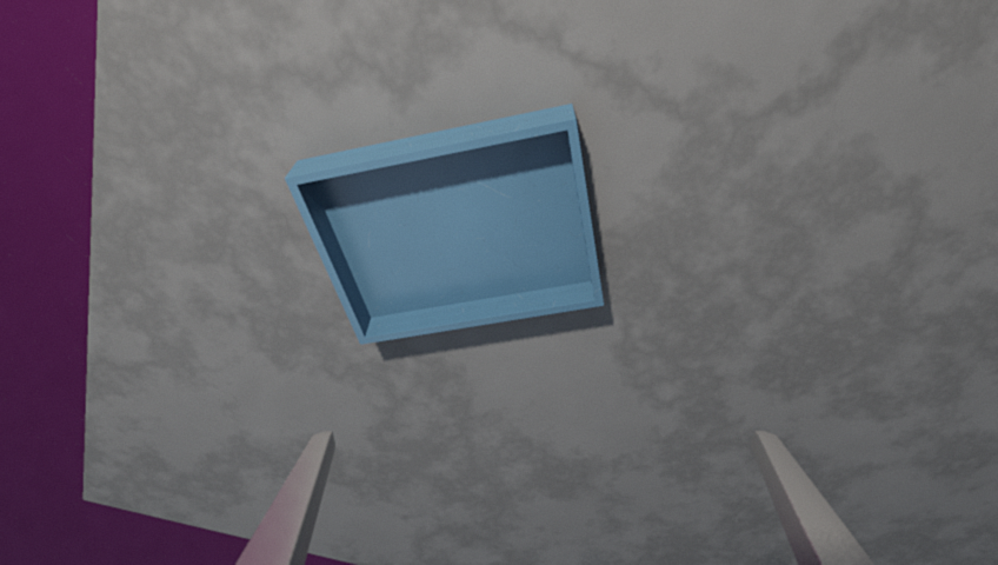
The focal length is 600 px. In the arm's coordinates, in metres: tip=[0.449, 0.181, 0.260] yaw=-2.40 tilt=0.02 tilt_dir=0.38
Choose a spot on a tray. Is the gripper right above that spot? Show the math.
Tray: at (454, 226)
Going straight down, the gripper lands at: (526, 137)
Gap right in the image ≈ -0.041 m
Gap up in the image ≈ -0.064 m
Image right, in the arm's axes = (cos(yaw), sin(yaw)) = (cos(-2.40), sin(-2.40)) = (-0.737, -0.675)
Image up, in the arm's axes = (-sin(yaw), cos(yaw)) = (0.675, -0.737)
Move = gap right × image right + gap up × image up = -0.041 × (-0.737, -0.675) + (-0.064) × (0.675, -0.737) = (-0.013, 0.075) m
Goal = tip + move = (0.449, 0.181) + (-0.013, 0.075) = (0.436, 0.256) m
Distance to move = √((-0.013)² + 0.075²) = 0.076 m
Lined up (within 0.02 m)? 0.076 ≥ 0.02, so no
